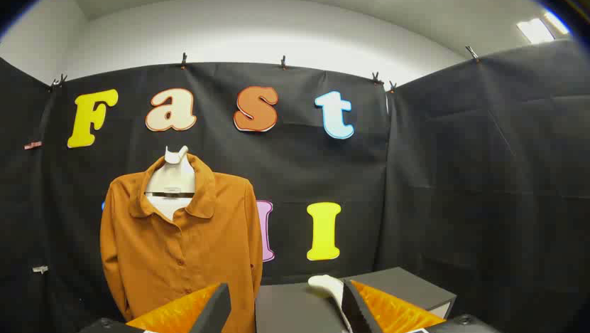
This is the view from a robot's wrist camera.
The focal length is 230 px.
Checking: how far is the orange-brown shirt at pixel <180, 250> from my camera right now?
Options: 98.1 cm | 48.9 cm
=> 48.9 cm
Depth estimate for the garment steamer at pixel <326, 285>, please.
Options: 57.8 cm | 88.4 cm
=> 57.8 cm
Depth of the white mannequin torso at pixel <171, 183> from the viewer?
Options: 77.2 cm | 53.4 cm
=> 53.4 cm
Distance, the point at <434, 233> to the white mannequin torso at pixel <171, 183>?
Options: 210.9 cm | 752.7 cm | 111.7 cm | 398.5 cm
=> 111.7 cm
